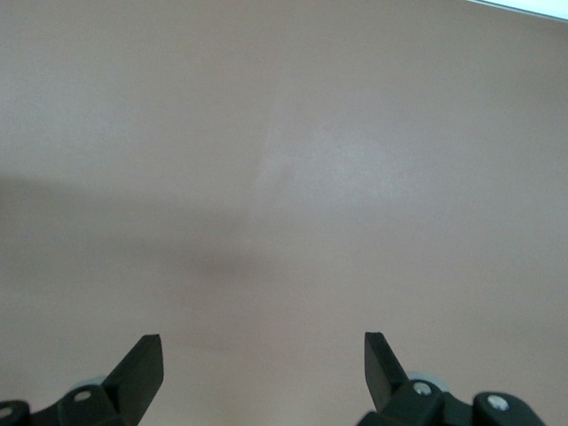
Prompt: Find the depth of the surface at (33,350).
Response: around 60.0 centimeters

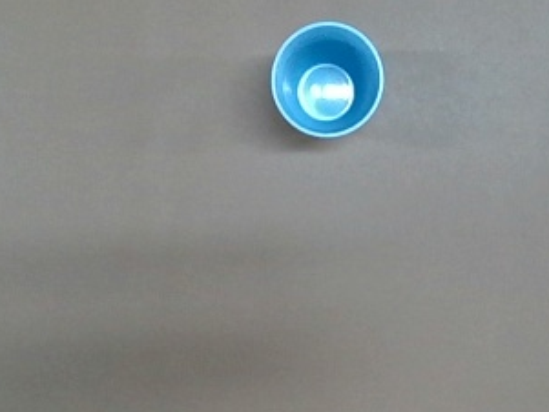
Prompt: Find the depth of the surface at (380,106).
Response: around 59.6 centimeters

